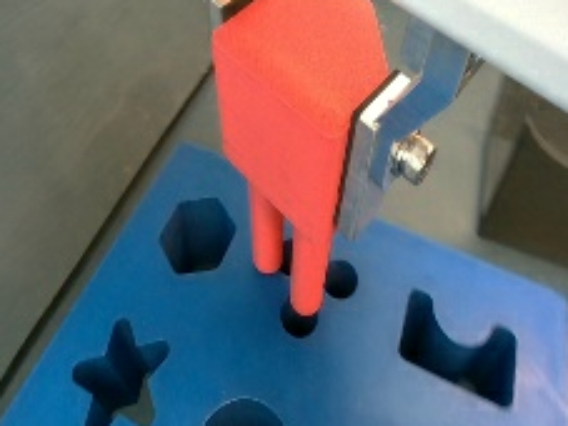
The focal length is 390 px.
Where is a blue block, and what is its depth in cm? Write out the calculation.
Position in the image: (426, 404)
Endpoints: (48, 349), (566, 349)
Size in pixels = 566 − 48 = 518 px
Physical size ≈ 24.6 cm
Depth = focal length × physical size / size in pixels = 390 × 24.6 / 518 = 18.5 cm
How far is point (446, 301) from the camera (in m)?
0.194
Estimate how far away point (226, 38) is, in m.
0.132
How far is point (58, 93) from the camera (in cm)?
27.1
